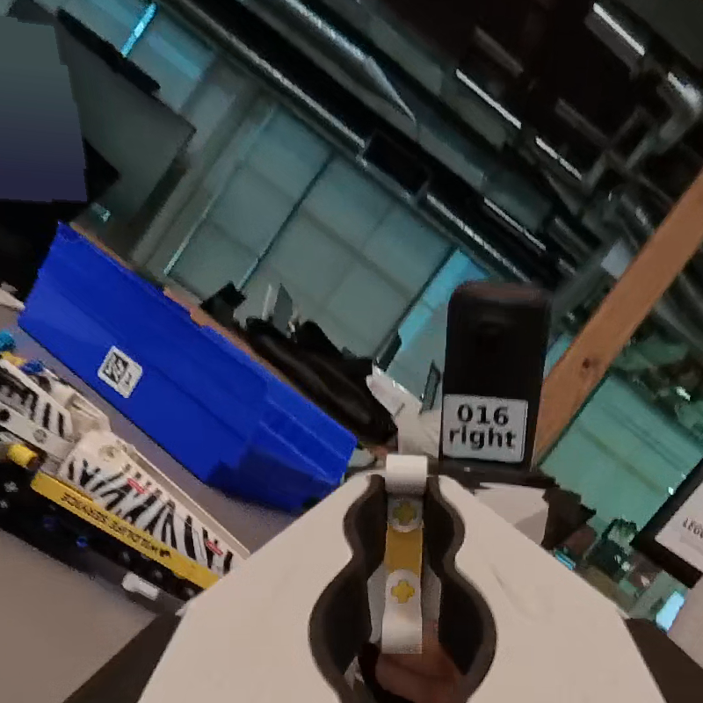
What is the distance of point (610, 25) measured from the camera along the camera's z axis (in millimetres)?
3087

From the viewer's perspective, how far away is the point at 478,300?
0.319 meters

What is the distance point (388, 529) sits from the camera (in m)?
0.133

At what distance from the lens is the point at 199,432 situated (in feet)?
2.034

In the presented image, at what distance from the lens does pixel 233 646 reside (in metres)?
0.084

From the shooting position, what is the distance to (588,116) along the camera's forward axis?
4.633 meters

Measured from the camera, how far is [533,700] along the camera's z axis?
0.237 feet

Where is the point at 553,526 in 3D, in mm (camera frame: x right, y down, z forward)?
(71, 62, 235)

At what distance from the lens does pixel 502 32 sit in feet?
15.668

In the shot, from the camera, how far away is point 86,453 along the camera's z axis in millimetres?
299
